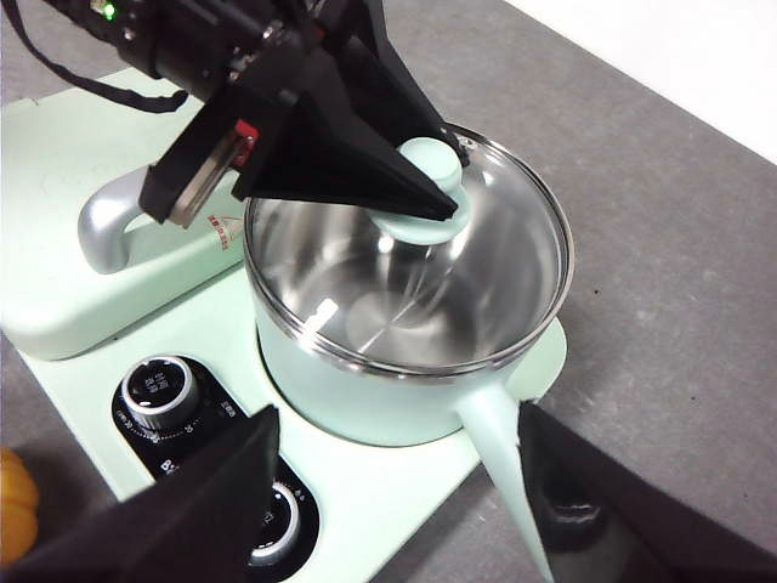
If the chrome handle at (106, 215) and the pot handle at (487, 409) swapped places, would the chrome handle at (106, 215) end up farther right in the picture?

yes

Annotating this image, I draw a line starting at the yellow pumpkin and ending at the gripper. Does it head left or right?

right

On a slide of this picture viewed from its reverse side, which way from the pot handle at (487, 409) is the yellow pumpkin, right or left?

right

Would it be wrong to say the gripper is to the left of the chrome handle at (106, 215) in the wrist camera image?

yes

